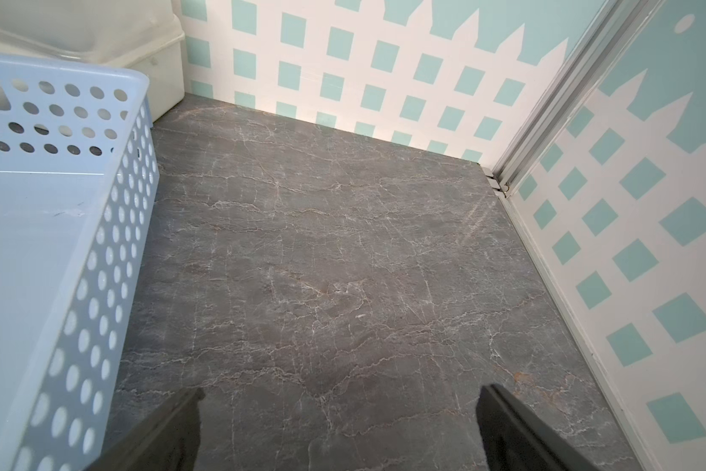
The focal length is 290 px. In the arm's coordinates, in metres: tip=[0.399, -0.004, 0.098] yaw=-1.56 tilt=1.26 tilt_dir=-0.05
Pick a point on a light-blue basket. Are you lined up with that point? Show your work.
Light-blue basket: at (46, 172)
Going straight down, the gripper lands at: (304, 467)
Offset right in the image: about -0.235 m
Offset up in the image: about 0.176 m
Image right, in the arm's axes = (cos(yaw), sin(yaw)) = (cos(-1.56), sin(-1.56)) = (0.011, -1.000)
Image up, in the arm's axes = (-sin(yaw), cos(yaw)) = (1.000, 0.011)
Move = offset right * image right + offset up * image up = -0.235 * (0.011, -1.000) + 0.176 * (1.000, 0.011) = (0.173, 0.237) m
Goal = tip + move = (0.399, -0.004) + (0.173, 0.237) = (0.572, 0.233) m
Length of the move = sqrt(0.173^2 + 0.237^2) = 0.293 m
Lined up (within 0.02 m)? 0.293 >= 0.02, so no
